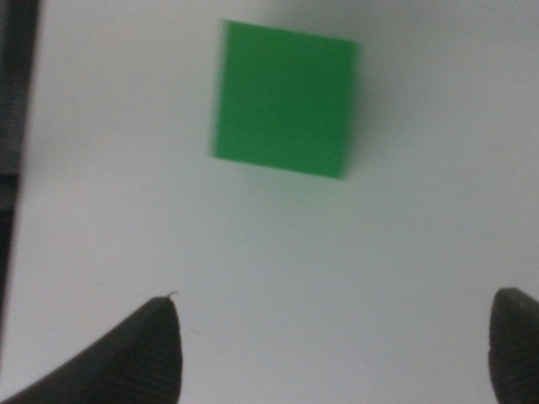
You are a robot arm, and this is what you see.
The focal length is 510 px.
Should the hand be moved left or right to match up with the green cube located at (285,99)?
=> Left.
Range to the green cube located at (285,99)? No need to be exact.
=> Approximately 19cm.
